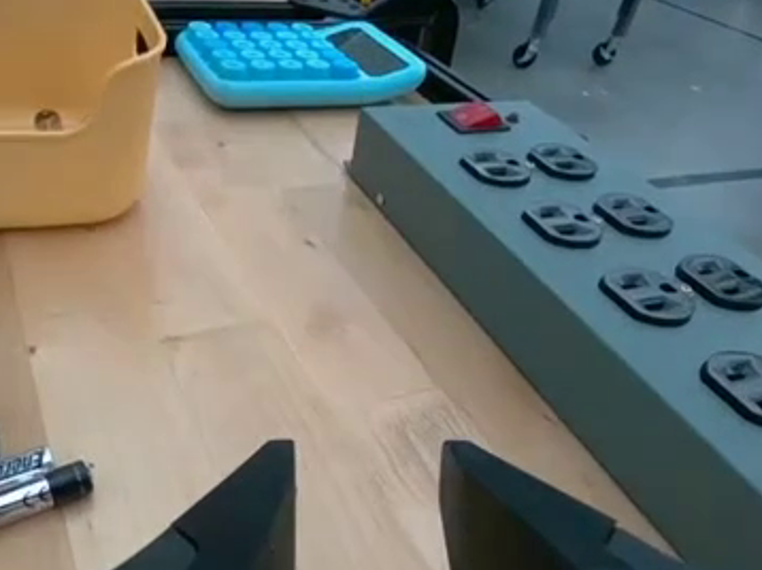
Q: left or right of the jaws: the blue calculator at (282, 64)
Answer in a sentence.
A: With the gripper as reference, the blue calculator at (282, 64) sits to the left.
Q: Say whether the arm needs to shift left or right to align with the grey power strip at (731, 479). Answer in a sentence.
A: In this image, the grey power strip at (731, 479) sits on the gripper's right.
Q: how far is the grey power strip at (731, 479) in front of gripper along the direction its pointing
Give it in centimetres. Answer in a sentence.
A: The approach depth from the fingertips to the grey power strip at (731, 479) is about 7.0 cm.
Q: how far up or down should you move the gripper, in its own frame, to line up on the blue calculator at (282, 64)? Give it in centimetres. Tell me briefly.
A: Move the gripper 6.9 cm up.
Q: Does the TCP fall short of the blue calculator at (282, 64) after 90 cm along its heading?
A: No.
